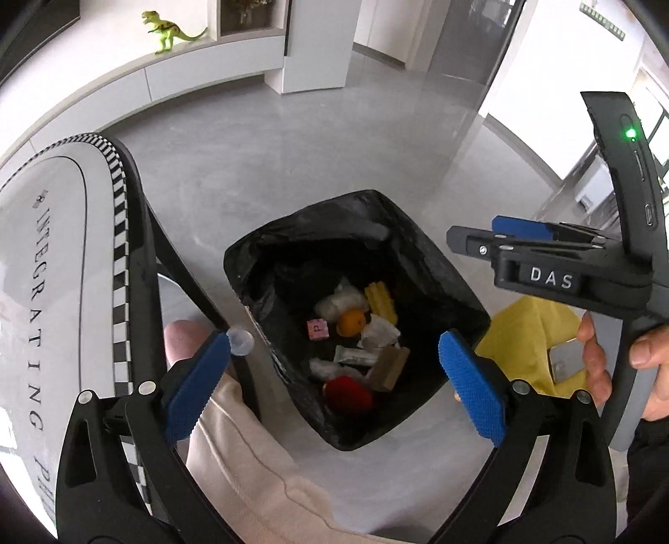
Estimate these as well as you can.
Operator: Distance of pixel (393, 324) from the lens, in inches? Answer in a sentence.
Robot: Pixel (393, 324) has a depth from the camera of 21.6 in.
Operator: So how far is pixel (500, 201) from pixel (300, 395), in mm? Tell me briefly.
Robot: Straight-line distance, pixel (500, 201) to pixel (300, 395): 1099 mm.
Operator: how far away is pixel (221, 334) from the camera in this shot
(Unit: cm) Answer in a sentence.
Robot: Along the camera's viewing axis, pixel (221, 334) is 9.9 cm out.
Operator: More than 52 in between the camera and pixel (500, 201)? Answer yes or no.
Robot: no
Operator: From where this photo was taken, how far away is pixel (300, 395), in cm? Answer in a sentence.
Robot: The camera is separated from pixel (300, 395) by 30.6 cm.
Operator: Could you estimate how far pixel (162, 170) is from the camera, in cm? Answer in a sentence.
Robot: Pixel (162, 170) appears at a camera distance of 76.4 cm.
